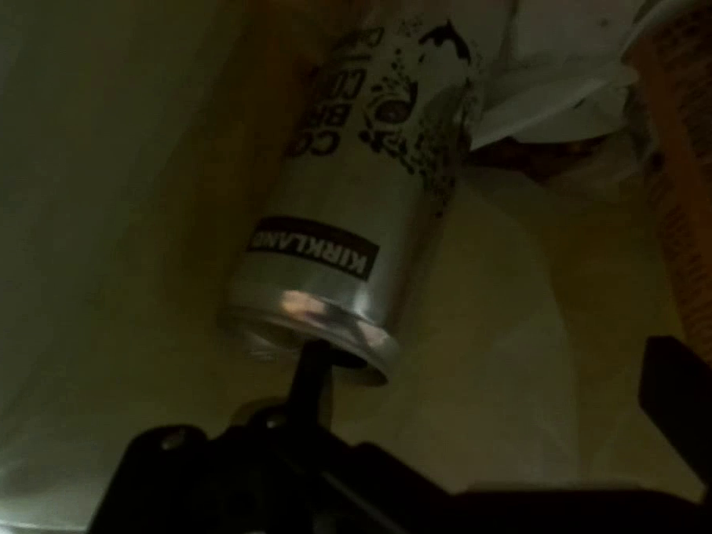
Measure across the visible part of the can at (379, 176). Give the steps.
Physical size ≈ 5.2 cm
Opposite edges: (288, 146), (450, 200)
Size in pixels = √((450 - 288)² + (200 - 146)²) = 171 px
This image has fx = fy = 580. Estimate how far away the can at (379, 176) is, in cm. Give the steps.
Distance from the camera = focal length · physical size / size in pixels = 580 · 5.2 / 171 = 17.6 cm
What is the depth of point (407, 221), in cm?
16.3
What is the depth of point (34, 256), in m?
0.11
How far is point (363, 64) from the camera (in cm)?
17.3
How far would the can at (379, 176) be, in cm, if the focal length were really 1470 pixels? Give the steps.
Distance from the camera = focal length · physical size / size in pixels = 1470 · 5.2 / 171 = 44.7 cm
